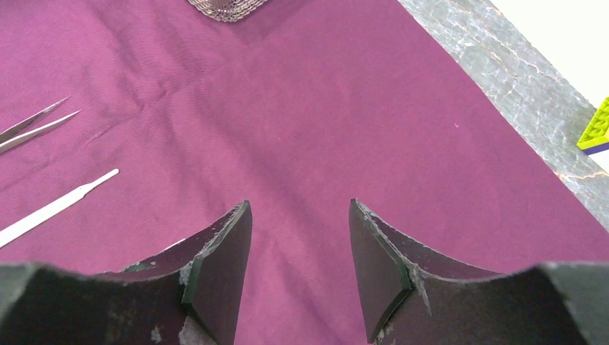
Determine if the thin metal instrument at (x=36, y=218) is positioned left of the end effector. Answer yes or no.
yes
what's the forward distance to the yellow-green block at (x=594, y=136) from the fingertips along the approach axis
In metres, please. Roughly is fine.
Roughly 0.18 metres ahead of the tips.
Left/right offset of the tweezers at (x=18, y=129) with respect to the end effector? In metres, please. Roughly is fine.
0.24 metres to the left to line up with the tweezers at (x=18, y=129).
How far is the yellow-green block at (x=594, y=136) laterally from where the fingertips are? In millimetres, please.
About 348 millimetres to the right, I think.
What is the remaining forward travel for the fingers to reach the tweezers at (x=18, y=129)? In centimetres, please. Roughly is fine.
Still 11 centimetres.
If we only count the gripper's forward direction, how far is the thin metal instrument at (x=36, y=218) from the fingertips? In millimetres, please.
47 millimetres forward.
